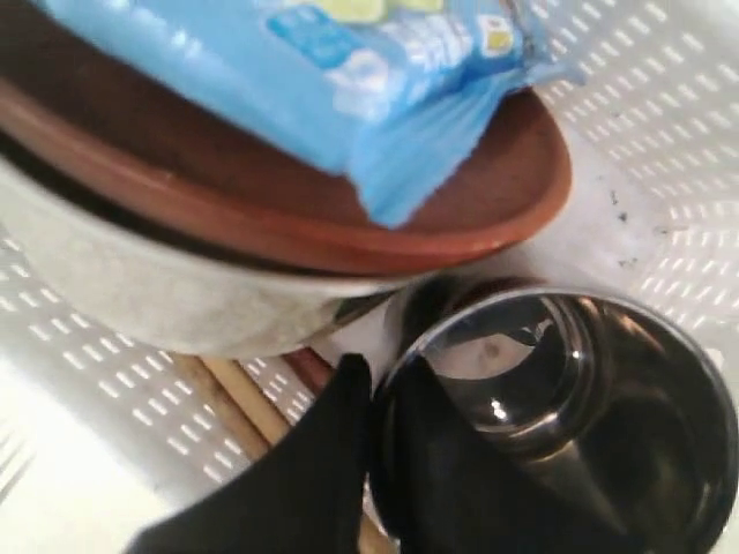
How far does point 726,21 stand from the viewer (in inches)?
4.26

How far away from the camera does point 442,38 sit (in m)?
0.08

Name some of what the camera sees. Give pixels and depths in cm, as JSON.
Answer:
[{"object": "bowl", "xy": [139, 287], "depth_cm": 10.2}, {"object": "chopsticks", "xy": [248, 404], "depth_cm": 14.3}]

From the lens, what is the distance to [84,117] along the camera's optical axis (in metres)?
0.08

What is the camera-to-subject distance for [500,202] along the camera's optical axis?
4.39 inches

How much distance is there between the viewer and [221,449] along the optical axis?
0.451 feet

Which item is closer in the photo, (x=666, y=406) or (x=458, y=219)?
(x=458, y=219)

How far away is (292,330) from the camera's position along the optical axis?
11.9 centimetres

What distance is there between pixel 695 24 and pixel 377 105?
0.282 ft

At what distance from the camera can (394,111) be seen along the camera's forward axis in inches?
2.69

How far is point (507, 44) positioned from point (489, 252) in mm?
42

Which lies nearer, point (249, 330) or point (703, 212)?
point (249, 330)

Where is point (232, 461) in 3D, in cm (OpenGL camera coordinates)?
(-3.2, -4.9, -13.6)

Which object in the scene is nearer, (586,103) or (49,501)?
(586,103)

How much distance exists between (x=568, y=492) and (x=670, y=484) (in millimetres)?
23

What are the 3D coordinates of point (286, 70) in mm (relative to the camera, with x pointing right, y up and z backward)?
(-9, 19, -61)

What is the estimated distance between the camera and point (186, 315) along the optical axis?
0.356ft
